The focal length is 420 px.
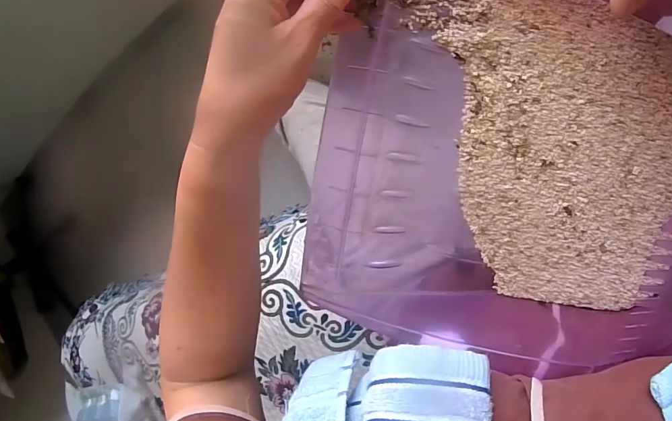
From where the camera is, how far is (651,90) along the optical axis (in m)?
0.183

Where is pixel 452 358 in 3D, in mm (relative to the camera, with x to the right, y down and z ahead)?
(54, 71, 185)

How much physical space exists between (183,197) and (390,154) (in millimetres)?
126

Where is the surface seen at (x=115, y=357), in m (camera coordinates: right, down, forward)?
(-0.475, 0.294, 0.746)

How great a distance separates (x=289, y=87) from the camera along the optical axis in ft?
0.657

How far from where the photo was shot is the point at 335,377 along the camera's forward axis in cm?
23.3

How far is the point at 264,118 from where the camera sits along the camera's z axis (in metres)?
0.205

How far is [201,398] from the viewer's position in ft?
0.874

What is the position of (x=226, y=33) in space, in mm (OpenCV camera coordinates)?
(-57, -86, 187)

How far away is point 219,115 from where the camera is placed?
0.196 meters

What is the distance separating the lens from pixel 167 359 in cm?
27.5

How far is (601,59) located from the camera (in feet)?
0.630

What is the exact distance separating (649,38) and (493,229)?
0.522 feet

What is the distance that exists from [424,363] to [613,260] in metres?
0.146

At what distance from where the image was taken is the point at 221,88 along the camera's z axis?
0.626 ft
